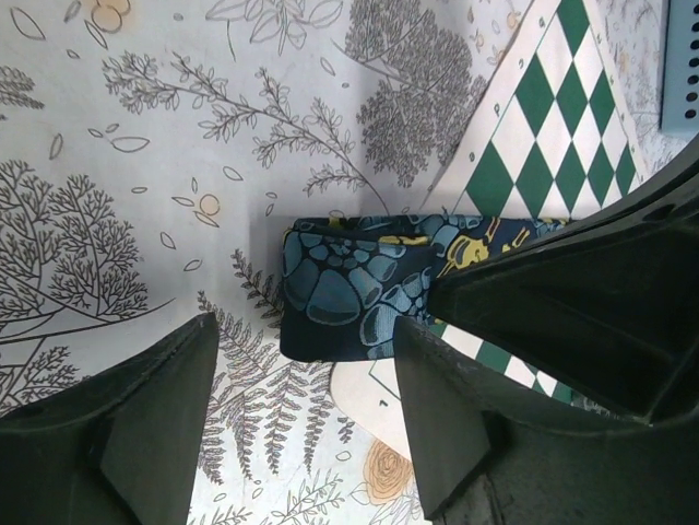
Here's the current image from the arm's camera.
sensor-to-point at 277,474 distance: 0.19 m.
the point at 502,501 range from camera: 0.07 m.
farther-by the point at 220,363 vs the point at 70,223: 0.04 m.
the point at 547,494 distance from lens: 0.06 m.
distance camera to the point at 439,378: 0.10 m.
